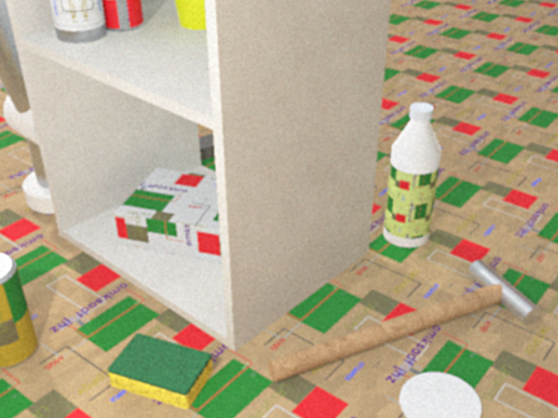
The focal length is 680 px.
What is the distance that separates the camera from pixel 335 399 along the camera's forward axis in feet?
2.412

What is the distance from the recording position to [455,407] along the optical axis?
720mm

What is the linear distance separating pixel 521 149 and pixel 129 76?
30.91 inches

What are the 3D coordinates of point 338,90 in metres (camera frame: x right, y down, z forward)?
(0.067, -0.133, 0.766)

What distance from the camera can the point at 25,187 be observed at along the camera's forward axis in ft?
3.460

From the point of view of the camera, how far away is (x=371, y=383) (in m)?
0.755

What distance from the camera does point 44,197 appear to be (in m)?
1.035

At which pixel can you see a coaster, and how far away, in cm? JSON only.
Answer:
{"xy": [440, 404], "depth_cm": 72.3}

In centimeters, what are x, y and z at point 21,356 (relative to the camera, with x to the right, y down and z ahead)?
(-29.4, 16.9, 77.9)

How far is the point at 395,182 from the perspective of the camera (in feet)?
3.073

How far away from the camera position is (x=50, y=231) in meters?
1.015

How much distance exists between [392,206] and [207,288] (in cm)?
28.6

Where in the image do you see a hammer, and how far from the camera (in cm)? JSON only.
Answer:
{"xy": [411, 323], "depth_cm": 80.7}

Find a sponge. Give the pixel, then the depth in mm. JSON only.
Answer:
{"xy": [161, 369], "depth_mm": 737}

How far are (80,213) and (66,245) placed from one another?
51 mm

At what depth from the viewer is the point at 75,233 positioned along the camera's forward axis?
98.7 cm
